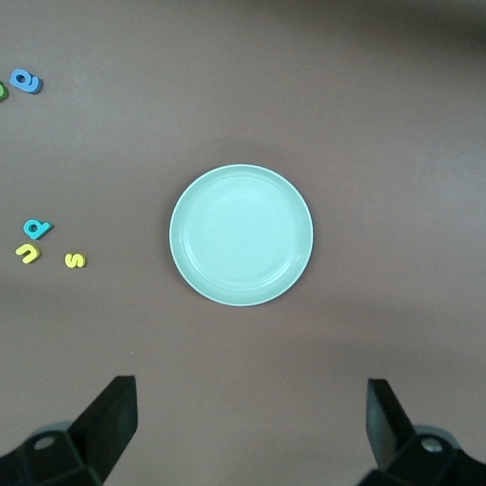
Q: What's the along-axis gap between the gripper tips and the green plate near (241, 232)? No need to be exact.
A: The remaining forward travel before the fingers are even with the green plate is 41 centimetres.
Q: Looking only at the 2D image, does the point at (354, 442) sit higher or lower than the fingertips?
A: The point at (354, 442) is lower in the 2D image.
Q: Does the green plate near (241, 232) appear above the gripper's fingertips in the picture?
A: Yes.
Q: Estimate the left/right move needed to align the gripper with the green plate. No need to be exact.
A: For the fingers to line up with the green plate, the hand should shift 4 centimetres to the left.
